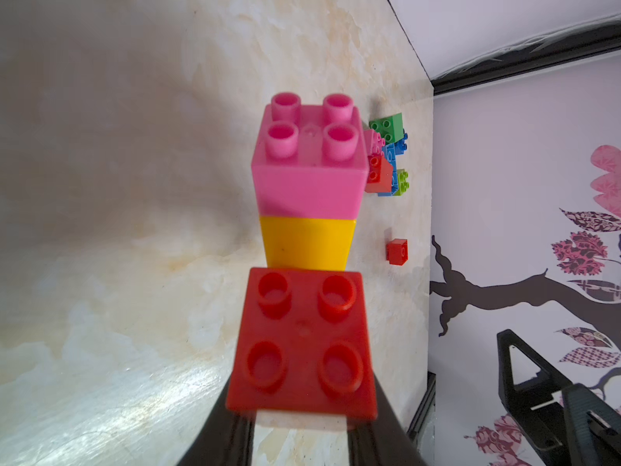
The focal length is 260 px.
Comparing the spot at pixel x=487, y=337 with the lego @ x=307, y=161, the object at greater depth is the spot at pixel x=487, y=337.
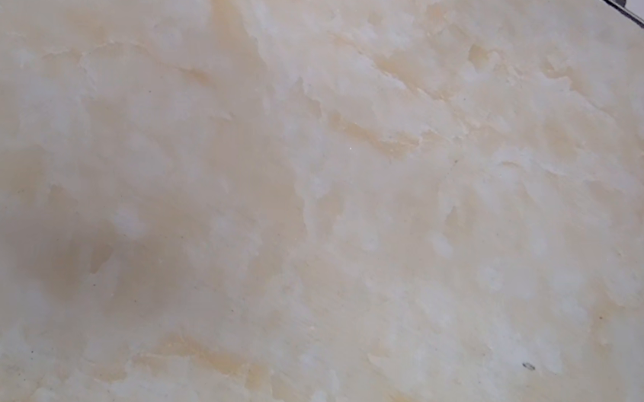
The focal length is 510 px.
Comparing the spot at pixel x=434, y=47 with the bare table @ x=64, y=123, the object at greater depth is the spot at pixel x=434, y=47.
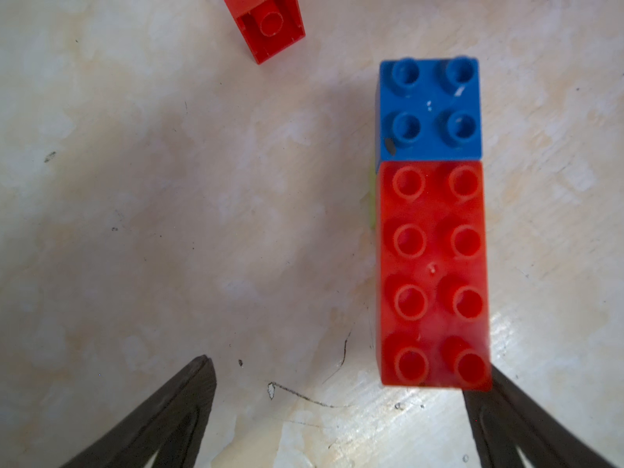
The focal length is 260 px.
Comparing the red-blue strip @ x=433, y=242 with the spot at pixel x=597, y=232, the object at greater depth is the spot at pixel x=597, y=232.
